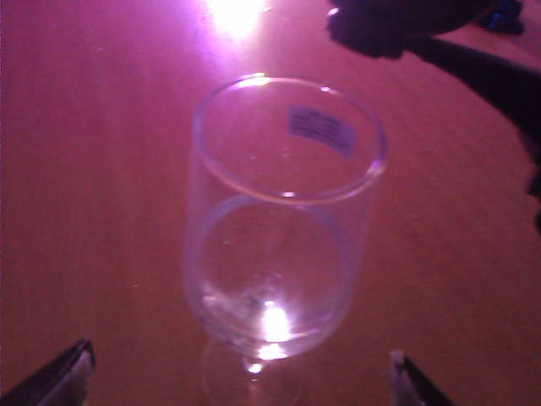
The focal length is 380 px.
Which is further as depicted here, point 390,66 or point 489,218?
point 390,66

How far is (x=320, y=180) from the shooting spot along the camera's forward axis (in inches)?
15.92

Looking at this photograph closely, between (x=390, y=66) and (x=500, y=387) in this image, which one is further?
(x=390, y=66)

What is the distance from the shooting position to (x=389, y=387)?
0.28 m

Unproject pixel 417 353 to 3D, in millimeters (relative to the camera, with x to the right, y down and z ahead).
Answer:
(108, 116, 298)

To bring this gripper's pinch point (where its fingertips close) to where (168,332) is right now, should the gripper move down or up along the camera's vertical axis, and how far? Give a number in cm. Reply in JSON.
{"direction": "down", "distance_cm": 6.0}

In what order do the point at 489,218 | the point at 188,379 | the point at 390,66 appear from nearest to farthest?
the point at 188,379
the point at 489,218
the point at 390,66

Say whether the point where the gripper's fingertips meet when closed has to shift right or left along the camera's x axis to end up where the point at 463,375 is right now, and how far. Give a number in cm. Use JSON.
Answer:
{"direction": "right", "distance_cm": 14.9}

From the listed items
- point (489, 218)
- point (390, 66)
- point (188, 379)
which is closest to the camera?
point (188, 379)

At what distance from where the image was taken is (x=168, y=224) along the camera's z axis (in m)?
0.36

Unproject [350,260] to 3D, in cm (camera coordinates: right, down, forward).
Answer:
(6.5, 5.0, 34.4)

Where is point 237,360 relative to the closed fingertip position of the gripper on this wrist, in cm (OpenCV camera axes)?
(-2.1, 7.8, 18.9)

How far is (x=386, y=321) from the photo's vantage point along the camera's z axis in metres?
0.31

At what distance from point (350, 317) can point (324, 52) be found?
41.2cm

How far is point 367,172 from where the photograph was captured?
415mm

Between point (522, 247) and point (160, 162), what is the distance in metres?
0.37

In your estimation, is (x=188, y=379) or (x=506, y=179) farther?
(x=506, y=179)

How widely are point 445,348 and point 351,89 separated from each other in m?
0.35

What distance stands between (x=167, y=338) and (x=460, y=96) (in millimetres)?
477

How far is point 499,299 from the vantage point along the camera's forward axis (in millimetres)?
334

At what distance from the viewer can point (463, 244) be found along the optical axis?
36.9 cm

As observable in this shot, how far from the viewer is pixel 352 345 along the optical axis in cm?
29.8

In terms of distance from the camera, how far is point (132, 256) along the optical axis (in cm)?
33.2

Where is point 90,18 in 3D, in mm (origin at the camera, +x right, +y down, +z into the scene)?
(-284, -282, 585)

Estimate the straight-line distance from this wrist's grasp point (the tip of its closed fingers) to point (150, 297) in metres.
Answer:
0.24

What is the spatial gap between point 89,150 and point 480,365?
41.4 cm

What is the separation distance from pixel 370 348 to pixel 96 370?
0.660 feet
